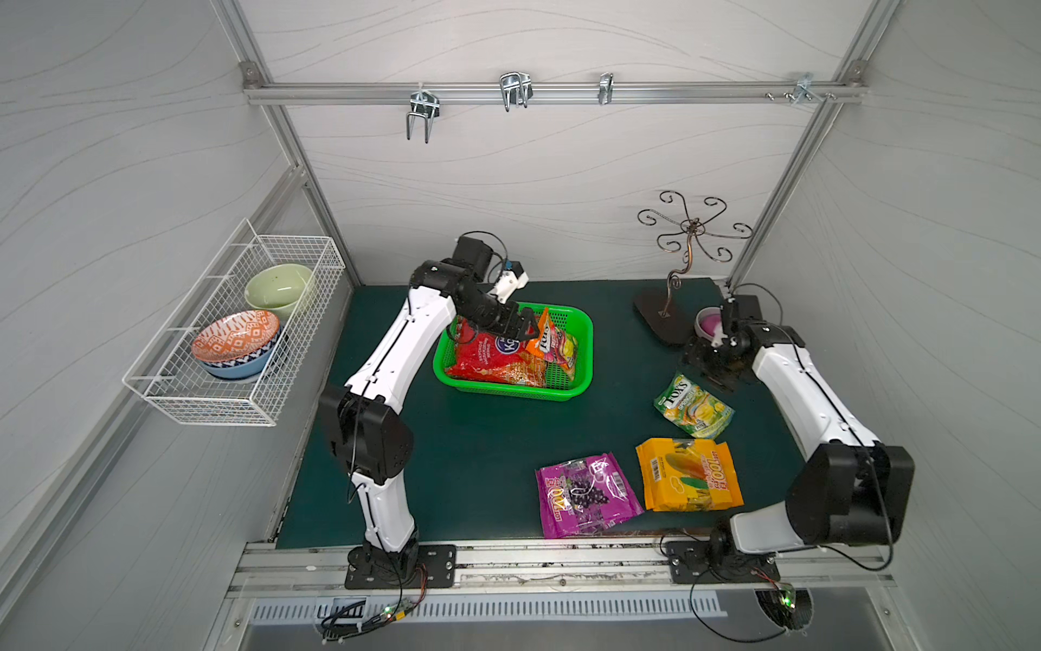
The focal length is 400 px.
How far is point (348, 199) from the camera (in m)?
1.040
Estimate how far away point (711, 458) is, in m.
0.829
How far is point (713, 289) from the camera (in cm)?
124.4
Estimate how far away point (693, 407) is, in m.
0.939
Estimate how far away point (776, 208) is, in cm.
104.5
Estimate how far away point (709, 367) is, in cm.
76.0
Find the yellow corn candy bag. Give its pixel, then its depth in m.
(680, 474), 0.810 m
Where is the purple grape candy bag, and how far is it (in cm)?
(586, 497), 78.5 cm
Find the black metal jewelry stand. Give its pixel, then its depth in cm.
(659, 309), 113.3 cm
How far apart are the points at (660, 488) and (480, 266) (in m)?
0.560
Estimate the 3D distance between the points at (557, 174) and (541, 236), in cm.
19.2
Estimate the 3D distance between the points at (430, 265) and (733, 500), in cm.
72.7
